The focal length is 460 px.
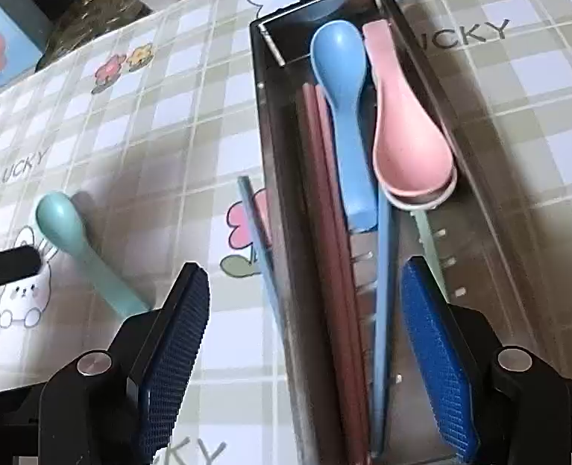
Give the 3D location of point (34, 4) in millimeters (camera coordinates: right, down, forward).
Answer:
(-405, -344, 586)

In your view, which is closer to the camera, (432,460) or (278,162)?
(432,460)

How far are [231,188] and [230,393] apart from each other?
0.12 metres

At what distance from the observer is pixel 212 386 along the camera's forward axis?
22.7cm

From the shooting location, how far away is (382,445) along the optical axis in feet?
0.59

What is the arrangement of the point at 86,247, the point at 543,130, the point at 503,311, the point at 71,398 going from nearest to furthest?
the point at 71,398 < the point at 503,311 < the point at 543,130 < the point at 86,247

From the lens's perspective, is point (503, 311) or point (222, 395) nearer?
point (503, 311)

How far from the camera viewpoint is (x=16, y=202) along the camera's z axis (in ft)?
1.27

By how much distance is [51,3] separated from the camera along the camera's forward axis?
62.8 cm

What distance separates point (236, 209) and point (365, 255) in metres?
0.09

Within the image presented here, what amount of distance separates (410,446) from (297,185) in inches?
5.56

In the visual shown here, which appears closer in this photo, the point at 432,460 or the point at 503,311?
the point at 432,460

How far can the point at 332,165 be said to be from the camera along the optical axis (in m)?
0.25

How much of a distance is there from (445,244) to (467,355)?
13.6 centimetres

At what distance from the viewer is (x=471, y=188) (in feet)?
0.58

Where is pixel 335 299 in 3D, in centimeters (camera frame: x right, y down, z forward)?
(2.3, 3.2, 21.6)

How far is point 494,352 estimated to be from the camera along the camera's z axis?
0.08 m

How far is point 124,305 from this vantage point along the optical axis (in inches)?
10.21

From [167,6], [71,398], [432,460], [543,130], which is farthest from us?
[167,6]

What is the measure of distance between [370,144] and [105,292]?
0.18 metres

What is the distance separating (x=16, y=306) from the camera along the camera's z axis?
12.54 inches

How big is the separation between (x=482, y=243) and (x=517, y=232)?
18 millimetres

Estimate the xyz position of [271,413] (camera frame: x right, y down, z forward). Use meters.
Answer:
(-0.007, 0.087, 0.209)
